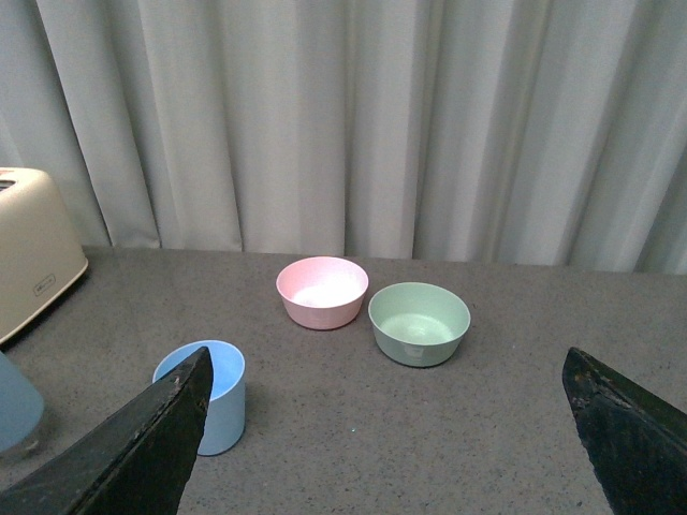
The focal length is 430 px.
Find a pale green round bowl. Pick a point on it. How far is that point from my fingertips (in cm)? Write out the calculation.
Where the fingertips would meet: at (377, 358), depth ≈ 10.0 cm
Pale green round bowl: at (421, 321), depth ≈ 55.2 cm
Ahead = object depth − fingertip depth = 55.2 − 10.0 = 45.2 cm
Right of the fingertips ≈ 9.2 cm
Down from the fingertips ≈ 5.3 cm
Distance = √(ahead² + right² + down²) = √(45.2² + 9.2² + 5.3²) = 46.4 cm
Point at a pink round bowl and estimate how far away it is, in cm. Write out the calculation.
Pixel: (323, 289)
Edges: (279, 292), (365, 292)
Apparent size = 365 − 279 = 86 px
Physical size ≈ 11.4 cm
Distance = focal length × physical size / apparent size = 430 × 11.4 / 86 = 57.0 cm
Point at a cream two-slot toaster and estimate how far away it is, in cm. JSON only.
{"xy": [44, 260], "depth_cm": 55.2}
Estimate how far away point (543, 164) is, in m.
0.641
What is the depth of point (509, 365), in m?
0.494
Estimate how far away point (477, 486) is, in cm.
36.7
